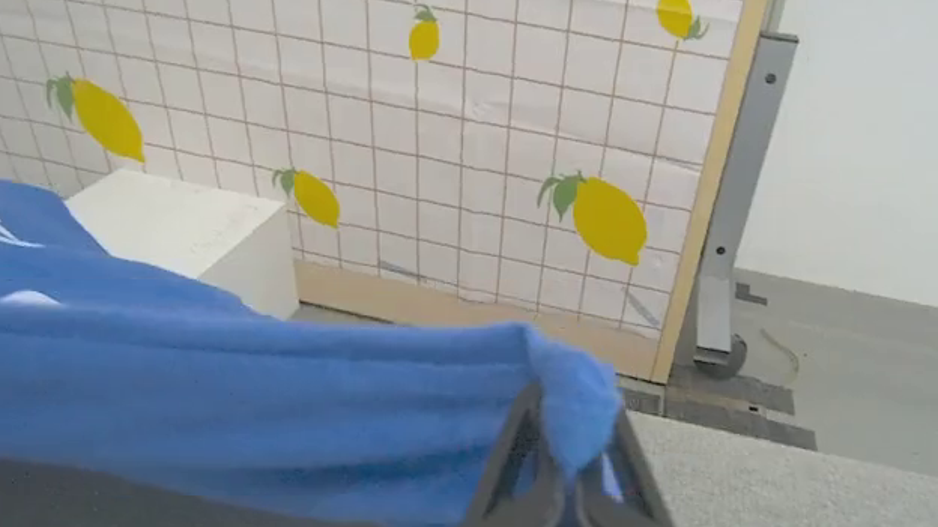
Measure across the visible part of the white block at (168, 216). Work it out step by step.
Actual size: about 24.6 cm
Edges: (90, 186), (294, 265)
Size in the image = sqrt((294 - 90)^2 + (265 - 186)^2) = 219 px
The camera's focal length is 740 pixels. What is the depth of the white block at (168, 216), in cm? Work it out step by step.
Distance from the camera = focal length * actual size / size in the image = 740 * 24.6 / 219 = 83.1 cm
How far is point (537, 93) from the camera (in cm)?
71.8
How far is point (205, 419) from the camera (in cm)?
12.5
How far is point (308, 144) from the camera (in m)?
0.806
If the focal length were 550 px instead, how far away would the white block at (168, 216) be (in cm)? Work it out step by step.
Distance from the camera = focal length * actual size / size in the image = 550 * 24.6 / 219 = 61.8 cm
